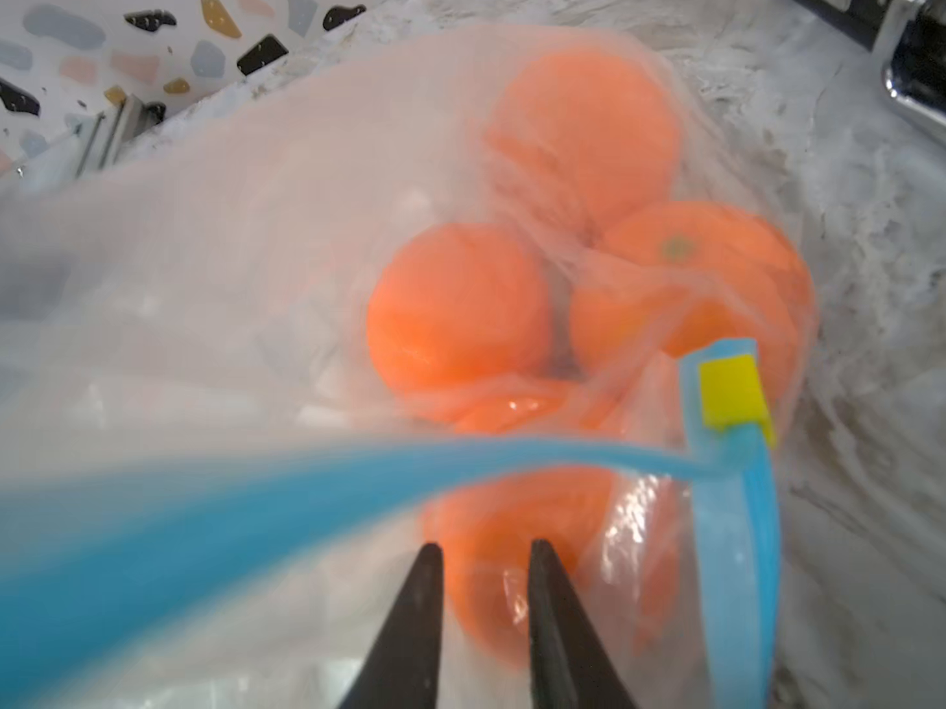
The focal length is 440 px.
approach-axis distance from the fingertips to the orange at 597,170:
15 cm.
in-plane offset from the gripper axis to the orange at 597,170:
Right: 5 cm, then up: 5 cm.
